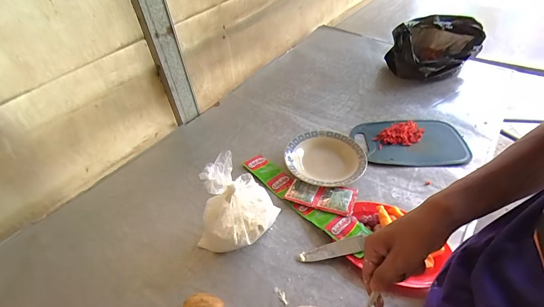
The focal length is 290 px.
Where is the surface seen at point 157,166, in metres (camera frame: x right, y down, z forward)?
(-0.298, 0.032, 0.750)

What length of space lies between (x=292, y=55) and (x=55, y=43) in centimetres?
82.5

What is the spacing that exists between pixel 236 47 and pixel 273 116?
298 millimetres

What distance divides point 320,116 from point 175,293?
63.5cm

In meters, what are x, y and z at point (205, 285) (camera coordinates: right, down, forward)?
(-0.123, 0.242, 0.530)

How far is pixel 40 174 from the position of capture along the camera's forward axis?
2.150 feet

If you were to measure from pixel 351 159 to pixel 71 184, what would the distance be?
2.320 feet

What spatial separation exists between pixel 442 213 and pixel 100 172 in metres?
0.79

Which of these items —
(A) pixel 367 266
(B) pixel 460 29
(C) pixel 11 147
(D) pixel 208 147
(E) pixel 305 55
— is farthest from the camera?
(E) pixel 305 55

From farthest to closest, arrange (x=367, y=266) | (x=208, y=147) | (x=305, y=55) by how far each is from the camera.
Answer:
(x=305, y=55) > (x=208, y=147) > (x=367, y=266)

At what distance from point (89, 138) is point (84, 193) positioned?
136mm

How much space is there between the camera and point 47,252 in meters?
0.57

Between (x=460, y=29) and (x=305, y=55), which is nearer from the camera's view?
(x=460, y=29)

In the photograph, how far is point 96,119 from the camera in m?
0.71

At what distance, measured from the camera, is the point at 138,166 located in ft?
2.48

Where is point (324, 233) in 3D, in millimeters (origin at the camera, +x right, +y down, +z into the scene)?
(108, 166, 600)

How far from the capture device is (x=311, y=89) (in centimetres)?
104.0

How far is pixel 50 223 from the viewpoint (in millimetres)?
631

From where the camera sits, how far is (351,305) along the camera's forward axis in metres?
0.50

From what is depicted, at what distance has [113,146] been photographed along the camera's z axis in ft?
2.56

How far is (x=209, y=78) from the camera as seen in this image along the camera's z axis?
96.4 centimetres

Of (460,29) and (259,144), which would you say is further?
(460,29)

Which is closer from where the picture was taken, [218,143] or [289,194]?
[289,194]
